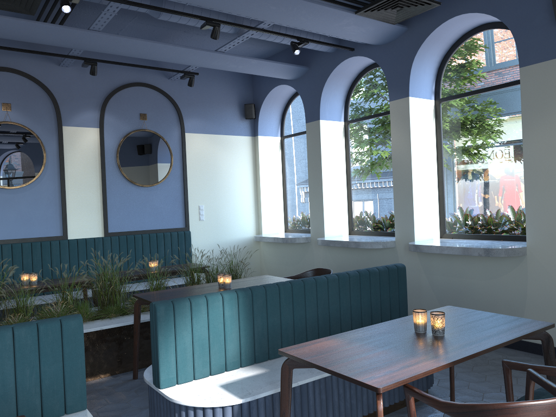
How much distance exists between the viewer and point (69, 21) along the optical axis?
6.03 meters

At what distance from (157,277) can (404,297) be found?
8.47 feet

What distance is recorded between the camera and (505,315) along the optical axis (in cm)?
296

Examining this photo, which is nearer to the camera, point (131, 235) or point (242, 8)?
point (242, 8)

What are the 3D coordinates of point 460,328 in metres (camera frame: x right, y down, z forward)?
(1.02, 0.68, 2.71)

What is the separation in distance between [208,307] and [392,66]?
159 inches

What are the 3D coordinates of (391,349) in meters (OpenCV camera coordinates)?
(0.56, 0.70, 2.39)

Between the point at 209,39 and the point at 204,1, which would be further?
the point at 209,39

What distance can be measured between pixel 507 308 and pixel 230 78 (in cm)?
548

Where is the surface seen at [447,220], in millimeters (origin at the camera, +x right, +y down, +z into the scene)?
(2043, 147, 5797)

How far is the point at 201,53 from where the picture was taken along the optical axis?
6045mm

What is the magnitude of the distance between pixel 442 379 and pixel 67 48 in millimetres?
6109

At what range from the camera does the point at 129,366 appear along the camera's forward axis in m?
4.50

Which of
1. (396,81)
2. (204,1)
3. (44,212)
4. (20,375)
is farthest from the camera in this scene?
(44,212)

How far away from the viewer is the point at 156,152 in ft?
23.7

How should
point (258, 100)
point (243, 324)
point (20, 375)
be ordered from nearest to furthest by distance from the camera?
point (20, 375)
point (243, 324)
point (258, 100)

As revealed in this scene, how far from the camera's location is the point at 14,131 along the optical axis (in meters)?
6.15

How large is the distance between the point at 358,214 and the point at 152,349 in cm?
464

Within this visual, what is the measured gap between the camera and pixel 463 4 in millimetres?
4967

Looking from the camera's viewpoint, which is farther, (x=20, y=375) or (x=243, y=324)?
(x=243, y=324)

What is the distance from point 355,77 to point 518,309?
3850mm

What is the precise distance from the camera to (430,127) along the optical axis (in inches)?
228

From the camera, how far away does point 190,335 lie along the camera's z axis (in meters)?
2.91
